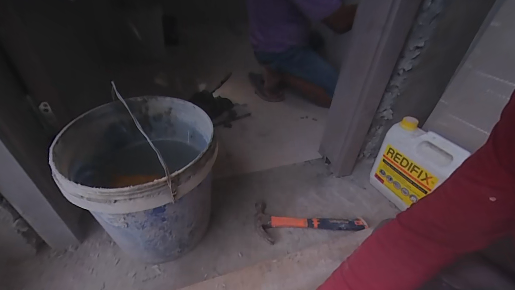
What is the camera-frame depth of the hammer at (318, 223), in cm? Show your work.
Edge pixels: (255, 209), (368, 227)
Real size across the view ≈ 34.6 cm
Size in the image = √((368 - 255)² + (227 - 209)²) = 114 px
Focal length ≈ 240 px
Depth = focal length · real size / size in the image = 240 · 34.6 / 114 = 72.8 cm
